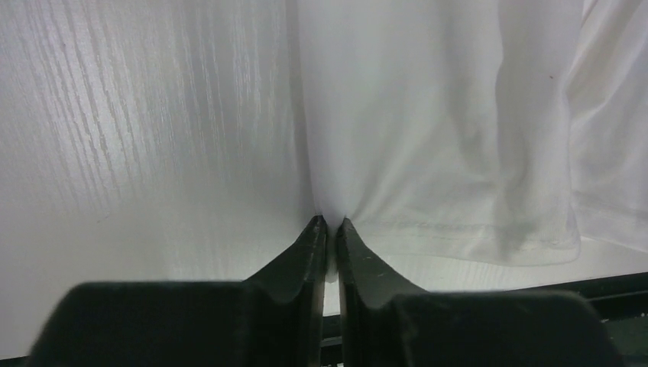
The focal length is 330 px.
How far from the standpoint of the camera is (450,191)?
15.6 cm

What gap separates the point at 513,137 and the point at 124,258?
0.178 m

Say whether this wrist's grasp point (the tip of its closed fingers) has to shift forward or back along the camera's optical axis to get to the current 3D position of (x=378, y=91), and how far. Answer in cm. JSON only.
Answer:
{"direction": "back", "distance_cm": 2.1}

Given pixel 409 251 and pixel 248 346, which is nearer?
pixel 248 346

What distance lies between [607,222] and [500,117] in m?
0.101

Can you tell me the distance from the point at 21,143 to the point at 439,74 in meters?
0.152

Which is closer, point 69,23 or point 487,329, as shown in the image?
point 487,329

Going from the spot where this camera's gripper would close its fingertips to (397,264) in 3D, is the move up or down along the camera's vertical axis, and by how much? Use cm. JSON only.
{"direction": "down", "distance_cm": 2.3}

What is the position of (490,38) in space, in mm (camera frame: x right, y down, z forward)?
(63, -57, 129)

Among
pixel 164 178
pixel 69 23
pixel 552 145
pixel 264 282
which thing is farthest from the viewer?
pixel 552 145

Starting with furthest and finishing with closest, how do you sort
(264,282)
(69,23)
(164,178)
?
(164,178), (69,23), (264,282)

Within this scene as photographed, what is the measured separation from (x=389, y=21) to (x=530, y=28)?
6.0 cm

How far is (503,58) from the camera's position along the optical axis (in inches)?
5.27

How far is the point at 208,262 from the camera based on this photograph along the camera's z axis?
0.147m

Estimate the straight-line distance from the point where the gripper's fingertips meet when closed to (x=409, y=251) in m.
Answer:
0.048

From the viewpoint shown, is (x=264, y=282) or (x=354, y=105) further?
(x=354, y=105)

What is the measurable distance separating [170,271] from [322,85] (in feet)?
0.341

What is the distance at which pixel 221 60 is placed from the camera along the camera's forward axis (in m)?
0.113

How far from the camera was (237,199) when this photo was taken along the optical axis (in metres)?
0.136

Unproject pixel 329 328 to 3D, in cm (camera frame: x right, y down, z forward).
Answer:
(0.0, 8.3, 18.8)

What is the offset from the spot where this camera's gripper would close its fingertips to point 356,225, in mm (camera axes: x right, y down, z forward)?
(13, 0, 5)

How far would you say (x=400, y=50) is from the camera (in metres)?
0.123

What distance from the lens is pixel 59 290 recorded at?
0.451 ft

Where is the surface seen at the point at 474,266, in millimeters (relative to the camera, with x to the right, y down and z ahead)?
(82, 47, 186)

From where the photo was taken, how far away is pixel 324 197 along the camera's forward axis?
0.144 m

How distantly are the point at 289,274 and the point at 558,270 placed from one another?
0.195 meters

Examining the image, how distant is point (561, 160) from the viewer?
0.154 meters
